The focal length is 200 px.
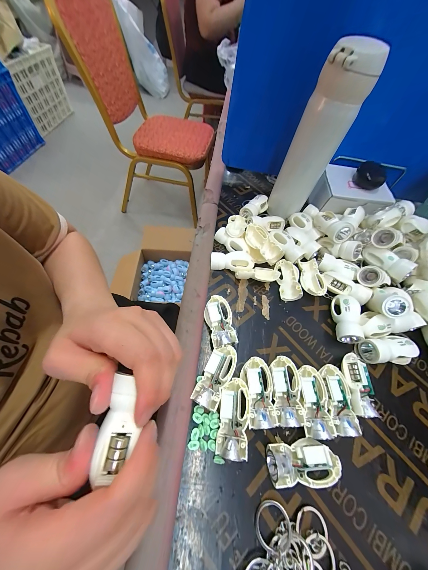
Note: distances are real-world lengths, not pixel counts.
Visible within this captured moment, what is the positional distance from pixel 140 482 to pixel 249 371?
0.13 metres

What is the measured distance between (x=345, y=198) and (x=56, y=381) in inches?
20.12

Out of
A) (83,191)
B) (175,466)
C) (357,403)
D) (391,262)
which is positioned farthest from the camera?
(83,191)

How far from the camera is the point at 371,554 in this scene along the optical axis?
17.0 cm

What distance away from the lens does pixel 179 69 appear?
131.1 centimetres

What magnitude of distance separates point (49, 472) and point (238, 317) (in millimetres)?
211

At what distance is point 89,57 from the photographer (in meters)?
0.80

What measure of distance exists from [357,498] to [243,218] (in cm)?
37.4

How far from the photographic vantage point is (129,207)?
1396 millimetres

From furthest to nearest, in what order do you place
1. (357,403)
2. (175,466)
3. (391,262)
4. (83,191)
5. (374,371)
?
(83,191) > (391,262) > (374,371) > (357,403) > (175,466)

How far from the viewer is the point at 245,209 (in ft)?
1.14

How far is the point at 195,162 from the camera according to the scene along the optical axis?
99.0 centimetres

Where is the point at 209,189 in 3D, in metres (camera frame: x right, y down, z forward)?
(-0.007, -0.192, 0.386)

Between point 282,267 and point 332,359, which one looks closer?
point 332,359

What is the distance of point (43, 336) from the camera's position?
245 millimetres

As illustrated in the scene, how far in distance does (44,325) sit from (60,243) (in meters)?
0.12

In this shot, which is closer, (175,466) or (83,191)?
(175,466)

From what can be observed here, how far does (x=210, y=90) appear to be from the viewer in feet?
4.46

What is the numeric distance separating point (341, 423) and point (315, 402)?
3.2 cm

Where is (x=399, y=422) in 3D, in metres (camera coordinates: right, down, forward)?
(0.214, 0.157, 0.224)

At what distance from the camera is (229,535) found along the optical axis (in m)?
0.17

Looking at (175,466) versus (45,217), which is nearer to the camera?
(175,466)

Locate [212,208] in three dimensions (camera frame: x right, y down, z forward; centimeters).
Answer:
(-0.2, -14.5, 36.3)
